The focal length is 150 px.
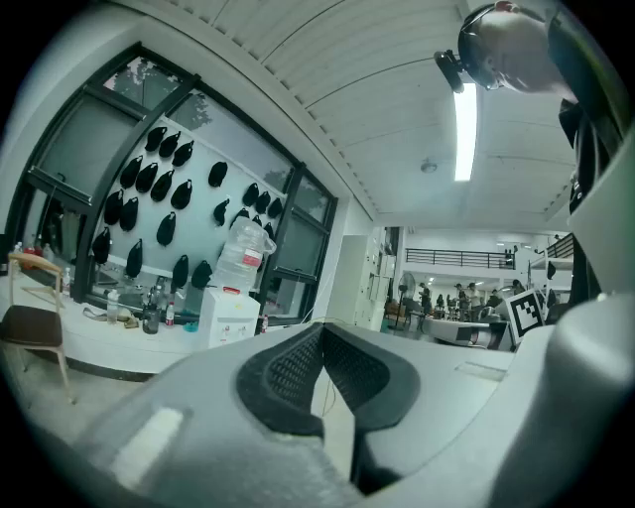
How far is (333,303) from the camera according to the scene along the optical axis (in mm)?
2086

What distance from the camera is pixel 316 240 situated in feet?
7.725

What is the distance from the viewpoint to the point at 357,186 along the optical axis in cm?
255.5

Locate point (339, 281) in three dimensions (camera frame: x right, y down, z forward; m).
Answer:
(0.294, 0.451, 2.142)

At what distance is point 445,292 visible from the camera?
5.912 m

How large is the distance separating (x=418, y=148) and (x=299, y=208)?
1784mm

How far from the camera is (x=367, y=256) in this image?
6.866 ft

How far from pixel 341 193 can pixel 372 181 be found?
59.4cm

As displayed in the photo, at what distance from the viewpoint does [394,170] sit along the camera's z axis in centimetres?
202.3

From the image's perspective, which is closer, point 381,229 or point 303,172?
point 303,172

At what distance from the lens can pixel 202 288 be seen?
116.9cm

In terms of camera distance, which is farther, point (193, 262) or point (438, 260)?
point (438, 260)

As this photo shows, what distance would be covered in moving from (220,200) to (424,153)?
97.95 inches

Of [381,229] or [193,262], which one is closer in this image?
[193,262]

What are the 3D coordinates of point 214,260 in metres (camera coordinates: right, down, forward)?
(-0.995, 0.096, 1.255)

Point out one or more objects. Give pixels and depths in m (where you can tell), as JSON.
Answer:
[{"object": "dispenser", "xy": [229, 318], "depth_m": 0.761}, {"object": "clear bottle", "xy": [244, 257]}]

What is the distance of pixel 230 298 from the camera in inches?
30.90

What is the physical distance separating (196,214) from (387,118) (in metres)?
2.207
